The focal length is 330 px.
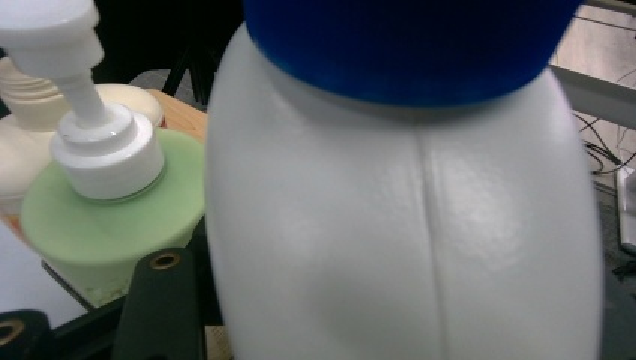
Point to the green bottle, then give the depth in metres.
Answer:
(113,225), 0.125 metres

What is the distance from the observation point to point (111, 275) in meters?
0.12

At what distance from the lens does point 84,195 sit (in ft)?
0.42

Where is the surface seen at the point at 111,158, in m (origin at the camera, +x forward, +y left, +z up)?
(0.118, 0.075, 0.008)

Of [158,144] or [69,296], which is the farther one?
[69,296]

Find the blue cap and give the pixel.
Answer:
(405,45)

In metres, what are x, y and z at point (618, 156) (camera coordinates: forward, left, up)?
(1.474, -1.371, 0.104)

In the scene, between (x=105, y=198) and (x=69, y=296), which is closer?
(x=105, y=198)

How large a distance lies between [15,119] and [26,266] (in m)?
0.22

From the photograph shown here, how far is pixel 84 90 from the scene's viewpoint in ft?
0.35

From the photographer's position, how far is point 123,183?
0.12 metres

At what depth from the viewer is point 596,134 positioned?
1.57 meters

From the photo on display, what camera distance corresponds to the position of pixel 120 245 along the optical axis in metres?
0.12

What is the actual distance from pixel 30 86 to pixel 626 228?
5.261ft

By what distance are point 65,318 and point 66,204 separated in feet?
0.70

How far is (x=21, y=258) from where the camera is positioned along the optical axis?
0.31 m

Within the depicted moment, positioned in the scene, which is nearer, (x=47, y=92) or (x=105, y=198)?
(x=105, y=198)

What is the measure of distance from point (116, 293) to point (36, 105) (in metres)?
0.10

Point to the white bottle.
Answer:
(405, 225)

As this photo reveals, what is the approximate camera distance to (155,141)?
0.13 metres
